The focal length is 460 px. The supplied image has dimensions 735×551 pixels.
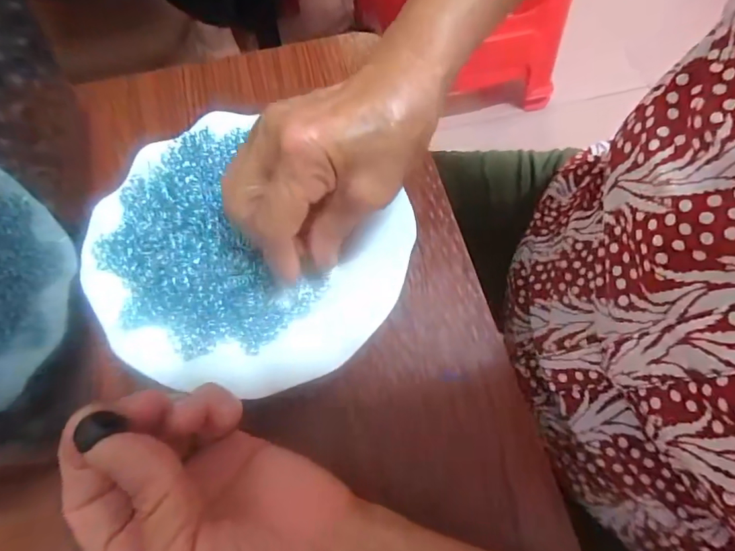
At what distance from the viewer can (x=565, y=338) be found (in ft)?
0.909

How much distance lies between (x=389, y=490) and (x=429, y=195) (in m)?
0.183

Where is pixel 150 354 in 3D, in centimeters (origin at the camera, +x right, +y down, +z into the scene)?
(-11.7, 4.2, 25.0)

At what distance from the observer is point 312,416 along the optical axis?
10.37 inches

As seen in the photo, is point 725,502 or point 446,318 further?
point 446,318

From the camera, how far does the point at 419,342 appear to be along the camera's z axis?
0.280 m

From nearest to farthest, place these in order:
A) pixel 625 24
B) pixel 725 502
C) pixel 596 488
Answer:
pixel 725 502, pixel 596 488, pixel 625 24

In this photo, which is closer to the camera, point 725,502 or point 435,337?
point 725,502

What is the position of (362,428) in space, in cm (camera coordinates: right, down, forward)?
(-0.3, 8.6, 26.1)

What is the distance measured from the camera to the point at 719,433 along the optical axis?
0.183 m

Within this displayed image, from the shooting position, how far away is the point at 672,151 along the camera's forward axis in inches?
7.80

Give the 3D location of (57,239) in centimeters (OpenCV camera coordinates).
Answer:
(-18.2, -2.1, 27.3)

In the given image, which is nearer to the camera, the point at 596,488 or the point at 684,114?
the point at 684,114

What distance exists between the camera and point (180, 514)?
15.9cm

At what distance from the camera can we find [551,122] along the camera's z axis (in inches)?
40.54

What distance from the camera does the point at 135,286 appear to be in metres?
0.256

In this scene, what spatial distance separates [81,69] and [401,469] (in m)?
0.970

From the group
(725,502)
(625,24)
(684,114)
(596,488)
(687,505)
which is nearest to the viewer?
(725,502)

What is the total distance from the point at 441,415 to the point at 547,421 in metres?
0.084

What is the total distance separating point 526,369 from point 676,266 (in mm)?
135

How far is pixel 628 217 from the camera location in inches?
8.57

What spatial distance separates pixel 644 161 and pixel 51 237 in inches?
12.46
